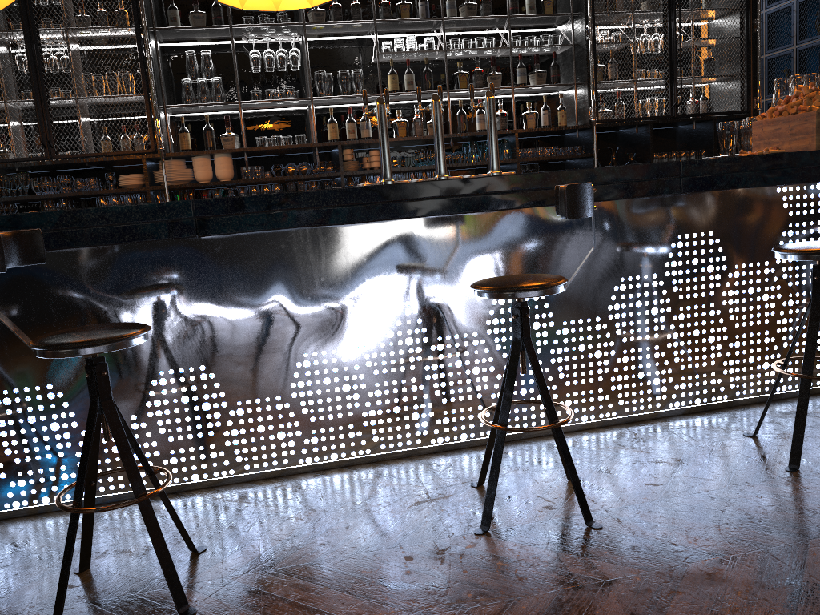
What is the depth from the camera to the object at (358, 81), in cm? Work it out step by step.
Edges: (357, 68), (357, 94)
Actual span across the view ≈ 20.9 cm
Span in pixels = 94 - 68 = 26 px
Focal length ≈ 710 px
Depth = focal length × actual span / span in pixels = 710 × 20.9 / 26 = 570.7 cm
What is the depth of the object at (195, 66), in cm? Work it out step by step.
Edges: (192, 51), (196, 78)
Actual span across the view ≈ 22.5 cm
Span in pixels = √((196 - 192)² + (78 - 51)²) = 27 px
Depth = focal length × actual span / span in pixels = 710 × 22.5 / 27 = 591.7 cm
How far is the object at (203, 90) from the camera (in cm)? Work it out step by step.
Edges: (203, 77), (205, 103)
Actual span across the view ≈ 21.0 cm
Span in pixels = √((205 - 203)² + (103 - 77)²) = 26 px
Depth = focal length × actual span / span in pixels = 710 × 21.0 / 26 = 573.5 cm
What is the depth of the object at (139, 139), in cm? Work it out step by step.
Edges: (135, 124), (140, 151)
Actual span across the view ≈ 21.2 cm
Span in pixels = √((140 - 135)² + (151 - 124)²) = 27 px
Depth = focal length × actual span / span in pixels = 710 × 21.2 / 27 = 557.5 cm
